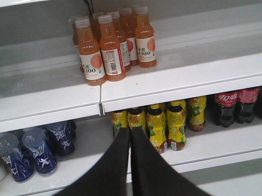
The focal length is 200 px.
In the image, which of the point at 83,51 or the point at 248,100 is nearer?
the point at 83,51

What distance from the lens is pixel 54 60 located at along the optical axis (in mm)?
829

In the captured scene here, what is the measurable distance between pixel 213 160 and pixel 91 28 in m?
0.59

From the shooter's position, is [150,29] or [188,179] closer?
[150,29]

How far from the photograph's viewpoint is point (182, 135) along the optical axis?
2.354ft

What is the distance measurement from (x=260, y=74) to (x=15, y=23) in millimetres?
832

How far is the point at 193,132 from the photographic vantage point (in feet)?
2.69

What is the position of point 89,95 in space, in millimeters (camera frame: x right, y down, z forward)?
(-121, 10, 598)

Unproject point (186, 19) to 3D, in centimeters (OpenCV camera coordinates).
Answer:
(22.3, -28.7, 81.1)

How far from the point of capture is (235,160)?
27.71 inches

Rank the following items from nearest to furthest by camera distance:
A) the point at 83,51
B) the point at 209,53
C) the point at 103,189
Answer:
1. the point at 103,189
2. the point at 83,51
3. the point at 209,53

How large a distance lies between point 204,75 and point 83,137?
571 millimetres

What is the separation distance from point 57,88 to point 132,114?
0.27 metres

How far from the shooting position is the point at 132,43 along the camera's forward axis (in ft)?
2.32

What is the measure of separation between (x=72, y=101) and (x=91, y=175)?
1.730ft

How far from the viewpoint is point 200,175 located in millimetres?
934

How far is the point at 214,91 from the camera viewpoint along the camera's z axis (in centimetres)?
56.7

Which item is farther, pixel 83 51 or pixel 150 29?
pixel 150 29

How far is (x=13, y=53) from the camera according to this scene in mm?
800

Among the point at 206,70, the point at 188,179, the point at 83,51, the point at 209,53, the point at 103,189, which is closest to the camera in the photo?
the point at 103,189

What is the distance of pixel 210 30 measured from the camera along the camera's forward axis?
84.1 cm

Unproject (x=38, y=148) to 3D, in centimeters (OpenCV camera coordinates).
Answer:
(-30.3, 18.9, 67.8)

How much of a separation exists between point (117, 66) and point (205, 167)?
45.4cm
